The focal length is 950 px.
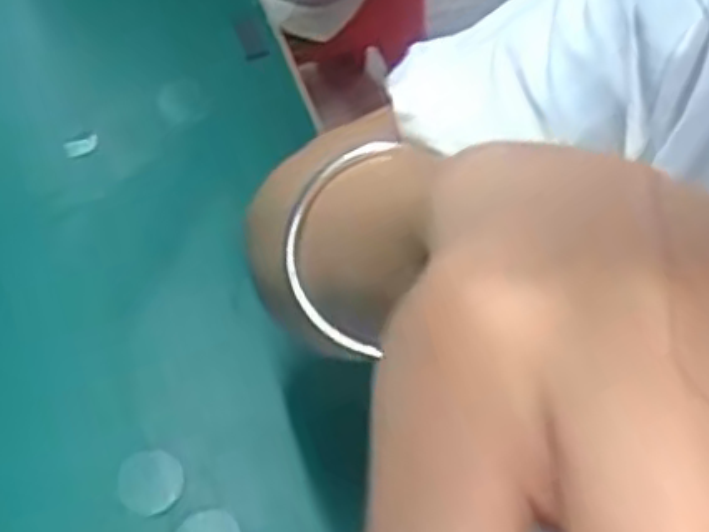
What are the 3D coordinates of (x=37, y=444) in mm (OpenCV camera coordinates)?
(-145, 82, 450)

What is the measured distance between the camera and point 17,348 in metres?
0.470

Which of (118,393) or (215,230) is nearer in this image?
(118,393)

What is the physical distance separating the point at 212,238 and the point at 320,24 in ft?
1.586

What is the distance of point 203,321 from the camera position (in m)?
0.464

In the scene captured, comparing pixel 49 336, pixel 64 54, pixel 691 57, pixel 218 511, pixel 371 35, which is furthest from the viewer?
pixel 371 35

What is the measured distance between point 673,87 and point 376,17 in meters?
0.746

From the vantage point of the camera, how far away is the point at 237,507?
425 mm

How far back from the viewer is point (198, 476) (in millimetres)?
432

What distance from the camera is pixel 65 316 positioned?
0.474 metres

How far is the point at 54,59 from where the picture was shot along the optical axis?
626 millimetres

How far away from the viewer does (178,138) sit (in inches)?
20.94

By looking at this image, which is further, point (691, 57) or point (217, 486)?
point (217, 486)

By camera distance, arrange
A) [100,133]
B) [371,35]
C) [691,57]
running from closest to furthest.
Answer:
1. [691,57]
2. [100,133]
3. [371,35]

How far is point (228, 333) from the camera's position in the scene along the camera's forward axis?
45.9 centimetres

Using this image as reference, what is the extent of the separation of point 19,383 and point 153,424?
0.071 meters

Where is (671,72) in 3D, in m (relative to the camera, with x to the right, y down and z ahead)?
(0.089, -0.055, 0.261)

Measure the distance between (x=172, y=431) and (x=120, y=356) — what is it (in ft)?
0.156

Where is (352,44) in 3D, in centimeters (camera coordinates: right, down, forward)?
(-0.3, -23.6, 99.9)

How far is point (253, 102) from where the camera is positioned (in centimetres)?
55.7

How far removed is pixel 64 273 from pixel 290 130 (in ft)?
0.488

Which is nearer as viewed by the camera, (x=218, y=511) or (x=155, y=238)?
(x=218, y=511)
